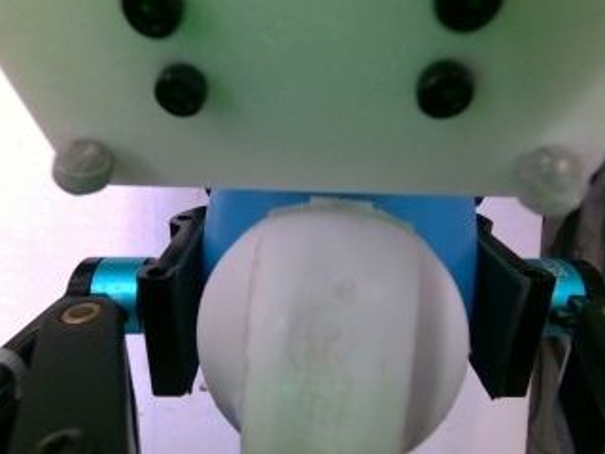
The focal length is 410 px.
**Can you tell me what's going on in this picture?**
A gripper with black jaws is closed around a blue object, with a rounded white object in front of it and a pale, translucent plate above.

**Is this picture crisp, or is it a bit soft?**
A bit soft and blurry

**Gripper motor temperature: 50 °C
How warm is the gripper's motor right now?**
The gripper motor is at 50 °C.

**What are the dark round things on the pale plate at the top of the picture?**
Black screws or bolts

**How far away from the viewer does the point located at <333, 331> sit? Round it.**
Estimated at 6 centimetres.

